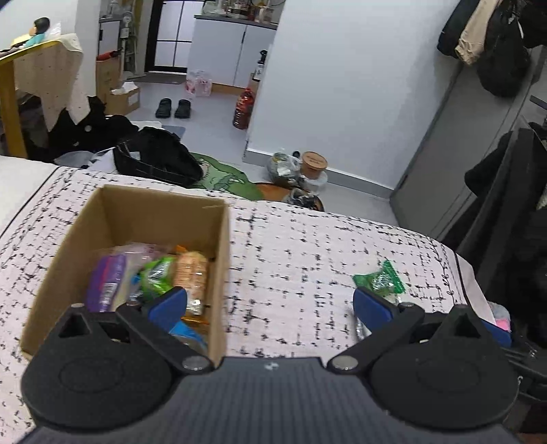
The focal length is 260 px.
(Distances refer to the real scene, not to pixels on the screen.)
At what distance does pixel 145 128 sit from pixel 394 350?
1131 mm

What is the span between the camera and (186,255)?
283 mm

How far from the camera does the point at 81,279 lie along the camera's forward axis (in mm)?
202

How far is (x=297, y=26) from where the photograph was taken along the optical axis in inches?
34.11

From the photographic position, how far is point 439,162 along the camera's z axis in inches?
40.82

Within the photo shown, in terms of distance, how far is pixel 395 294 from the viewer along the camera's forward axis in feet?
1.011

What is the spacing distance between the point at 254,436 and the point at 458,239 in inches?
27.72

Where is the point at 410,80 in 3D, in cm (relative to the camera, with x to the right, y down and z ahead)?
(69.6, -73.5, 96.4)

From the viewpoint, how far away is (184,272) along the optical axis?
0.866 feet

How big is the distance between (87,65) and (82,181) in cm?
137.3

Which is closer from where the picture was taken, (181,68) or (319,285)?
(319,285)

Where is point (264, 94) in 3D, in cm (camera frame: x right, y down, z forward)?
(-3.2, -65.5, 112.4)

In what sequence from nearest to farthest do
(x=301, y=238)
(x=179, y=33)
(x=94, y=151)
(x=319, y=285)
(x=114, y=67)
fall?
(x=319, y=285)
(x=301, y=238)
(x=94, y=151)
(x=114, y=67)
(x=179, y=33)

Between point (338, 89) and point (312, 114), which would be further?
point (312, 114)

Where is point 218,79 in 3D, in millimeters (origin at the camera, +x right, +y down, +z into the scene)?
(-487, -1406, 2068)

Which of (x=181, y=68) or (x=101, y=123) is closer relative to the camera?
(x=101, y=123)

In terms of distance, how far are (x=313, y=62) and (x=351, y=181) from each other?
701 millimetres

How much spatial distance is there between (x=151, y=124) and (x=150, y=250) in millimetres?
1470

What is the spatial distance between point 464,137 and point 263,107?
3.273 ft

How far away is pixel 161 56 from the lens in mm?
2265

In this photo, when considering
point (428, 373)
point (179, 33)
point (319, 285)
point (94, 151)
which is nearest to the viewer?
point (428, 373)

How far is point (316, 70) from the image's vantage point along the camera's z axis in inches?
39.94

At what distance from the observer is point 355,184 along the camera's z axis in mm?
1417
